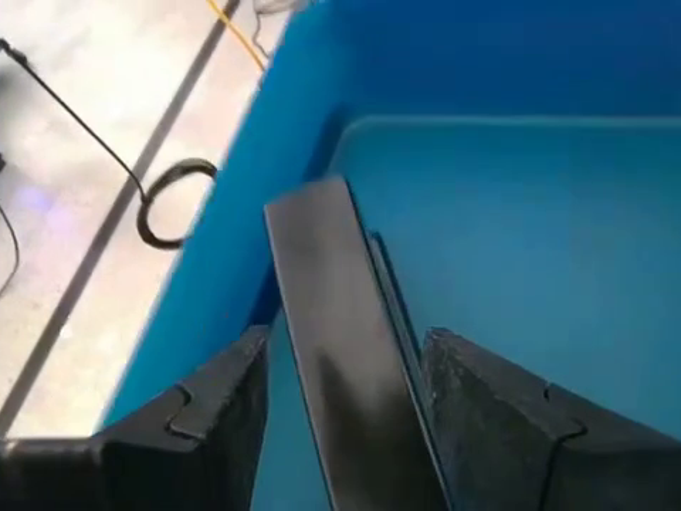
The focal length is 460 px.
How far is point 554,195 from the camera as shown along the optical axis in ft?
0.649

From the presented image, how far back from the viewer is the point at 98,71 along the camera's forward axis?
6.565 ft

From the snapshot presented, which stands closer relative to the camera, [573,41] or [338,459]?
[338,459]

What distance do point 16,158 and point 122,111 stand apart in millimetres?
536

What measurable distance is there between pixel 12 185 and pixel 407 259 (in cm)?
210.0

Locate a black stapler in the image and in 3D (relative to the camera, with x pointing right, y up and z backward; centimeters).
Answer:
[342, 341], at (0.0, -2.3, -12.5)

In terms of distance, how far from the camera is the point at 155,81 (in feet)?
6.025

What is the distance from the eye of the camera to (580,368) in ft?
0.537

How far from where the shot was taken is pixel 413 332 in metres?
0.183

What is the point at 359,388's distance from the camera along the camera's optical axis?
0.121 m

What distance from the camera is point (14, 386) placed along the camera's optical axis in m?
1.266

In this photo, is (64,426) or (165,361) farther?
(64,426)

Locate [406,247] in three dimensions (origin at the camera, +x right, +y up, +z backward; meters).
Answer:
(0.028, 0.003, -0.202)

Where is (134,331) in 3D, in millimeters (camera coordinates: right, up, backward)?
(-584, -215, -1248)

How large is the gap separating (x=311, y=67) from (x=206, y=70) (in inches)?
69.63

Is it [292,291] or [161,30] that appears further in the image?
[161,30]

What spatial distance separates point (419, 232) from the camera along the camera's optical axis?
0.205 m

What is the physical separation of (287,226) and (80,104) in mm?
2201
